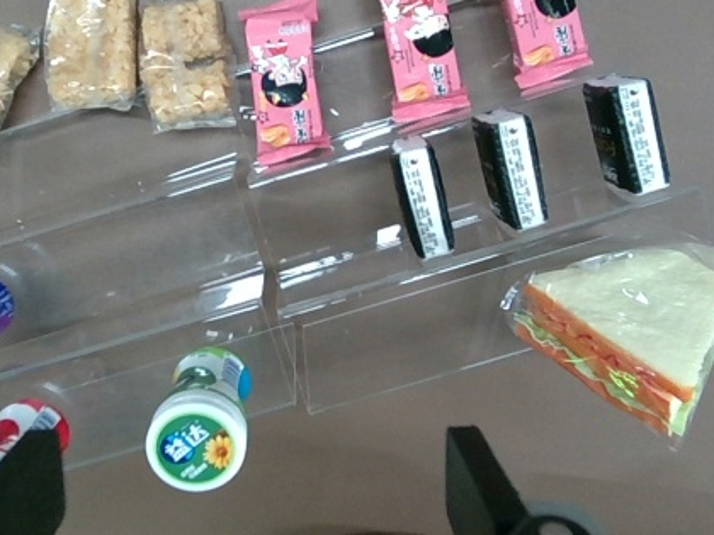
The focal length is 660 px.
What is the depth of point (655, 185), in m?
0.425
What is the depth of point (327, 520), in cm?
62.9
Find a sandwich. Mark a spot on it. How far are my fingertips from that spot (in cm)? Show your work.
Where the fingertips would meet: pixel (260, 434), depth ≈ 15.5 cm
Sandwich: pixel (636, 320), depth ≈ 36.7 cm
Ahead = object depth - fingertip depth = 36.7 - 15.5 = 21.2 cm
Right of the fingertips ≈ 19.8 cm
Down from the fingertips ≈ 0.9 cm
Distance = √(ahead² + right² + down²) = √(21.2² + 19.8² + 0.9²) = 29.0 cm
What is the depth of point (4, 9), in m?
0.535
